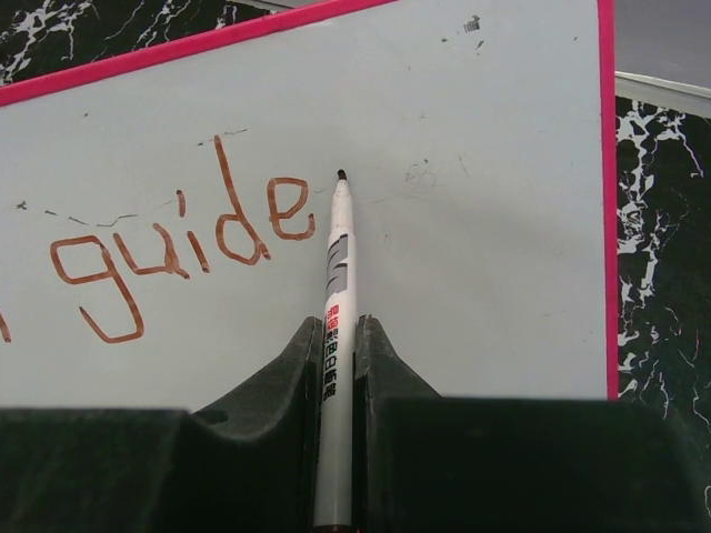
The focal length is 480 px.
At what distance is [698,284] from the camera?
0.367 m

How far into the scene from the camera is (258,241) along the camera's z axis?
0.196 metres

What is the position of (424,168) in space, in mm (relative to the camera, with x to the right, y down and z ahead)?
(27, -39, 189)

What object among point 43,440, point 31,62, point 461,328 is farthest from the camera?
point 31,62

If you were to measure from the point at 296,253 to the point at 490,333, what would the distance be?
0.324ft

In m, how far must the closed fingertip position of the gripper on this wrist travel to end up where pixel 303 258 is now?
0.059

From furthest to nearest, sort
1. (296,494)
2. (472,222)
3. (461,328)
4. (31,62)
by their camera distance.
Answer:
(31,62) → (461,328) → (472,222) → (296,494)

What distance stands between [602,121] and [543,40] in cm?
4.1

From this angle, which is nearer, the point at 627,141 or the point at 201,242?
the point at 201,242

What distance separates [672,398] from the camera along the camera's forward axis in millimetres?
339

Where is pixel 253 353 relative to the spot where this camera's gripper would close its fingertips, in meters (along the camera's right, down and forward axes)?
(-0.042, 0.020, 0.068)

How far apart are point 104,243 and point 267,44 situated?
0.099 m

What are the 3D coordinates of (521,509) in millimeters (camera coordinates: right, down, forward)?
(10, 15, 30)

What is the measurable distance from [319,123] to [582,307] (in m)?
0.148

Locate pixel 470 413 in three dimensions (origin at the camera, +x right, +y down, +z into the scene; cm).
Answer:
(0.8, 1.0, 3.4)

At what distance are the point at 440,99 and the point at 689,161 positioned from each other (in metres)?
0.341

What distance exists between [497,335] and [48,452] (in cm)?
21.4

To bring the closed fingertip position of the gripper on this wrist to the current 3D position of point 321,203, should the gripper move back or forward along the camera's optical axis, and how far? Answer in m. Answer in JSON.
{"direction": "forward", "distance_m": 0.042}

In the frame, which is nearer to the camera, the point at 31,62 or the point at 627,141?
the point at 627,141

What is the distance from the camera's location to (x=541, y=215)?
203 millimetres

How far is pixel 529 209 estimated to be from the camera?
0.659ft

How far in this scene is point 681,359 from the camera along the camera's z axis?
348 mm

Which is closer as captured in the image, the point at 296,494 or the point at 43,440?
the point at 43,440

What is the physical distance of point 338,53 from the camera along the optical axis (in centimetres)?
16.9

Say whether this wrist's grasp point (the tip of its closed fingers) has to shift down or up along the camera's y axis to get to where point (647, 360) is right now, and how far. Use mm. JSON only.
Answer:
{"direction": "down", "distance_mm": 51}

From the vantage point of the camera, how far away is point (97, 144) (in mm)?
175

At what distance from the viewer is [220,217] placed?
0.626 feet
